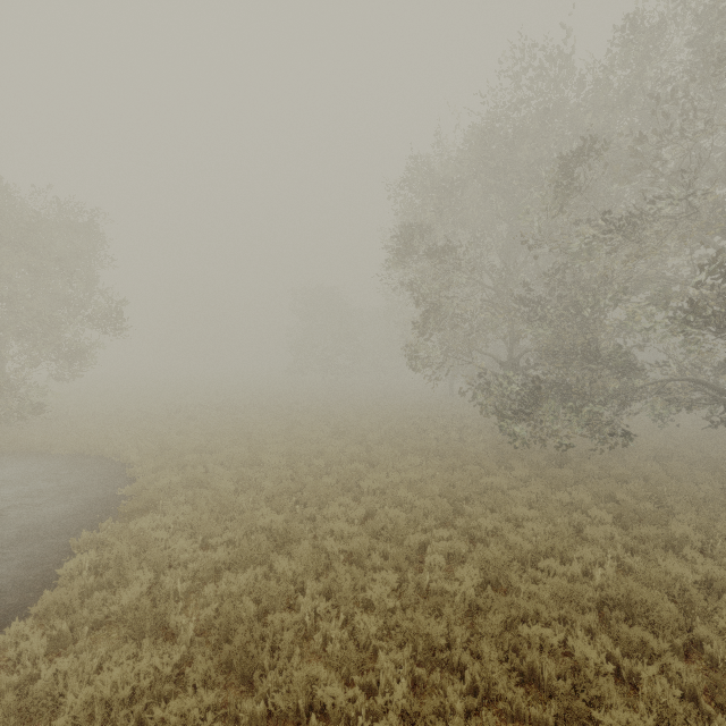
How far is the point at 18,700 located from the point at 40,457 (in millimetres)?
12867

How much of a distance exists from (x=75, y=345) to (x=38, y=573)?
13.7 metres

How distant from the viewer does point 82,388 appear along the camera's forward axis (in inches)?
1309

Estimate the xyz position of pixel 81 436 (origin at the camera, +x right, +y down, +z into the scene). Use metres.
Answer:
(-11.68, 3.03, 15.04)

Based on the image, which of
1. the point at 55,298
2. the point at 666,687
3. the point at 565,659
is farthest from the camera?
the point at 55,298

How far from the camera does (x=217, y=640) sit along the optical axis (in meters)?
5.65

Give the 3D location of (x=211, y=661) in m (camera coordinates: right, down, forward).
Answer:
(-2.17, 4.29, 5.21)

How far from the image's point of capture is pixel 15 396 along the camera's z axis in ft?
50.5

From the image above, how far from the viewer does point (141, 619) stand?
18.4 ft

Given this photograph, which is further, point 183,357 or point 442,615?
point 183,357

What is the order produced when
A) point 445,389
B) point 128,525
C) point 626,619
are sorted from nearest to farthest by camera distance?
1. point 626,619
2. point 128,525
3. point 445,389

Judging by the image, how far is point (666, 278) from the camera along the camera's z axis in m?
14.2

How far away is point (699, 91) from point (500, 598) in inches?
711

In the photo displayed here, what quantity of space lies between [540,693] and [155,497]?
9.44 meters

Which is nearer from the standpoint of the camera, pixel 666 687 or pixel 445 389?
pixel 666 687

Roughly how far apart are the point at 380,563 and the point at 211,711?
3.69 m

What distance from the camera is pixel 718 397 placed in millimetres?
12914

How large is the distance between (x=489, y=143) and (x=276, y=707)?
18193 millimetres

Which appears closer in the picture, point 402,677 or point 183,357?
point 402,677

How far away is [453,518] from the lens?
10.1 m

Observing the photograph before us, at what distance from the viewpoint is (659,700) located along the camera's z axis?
4324mm
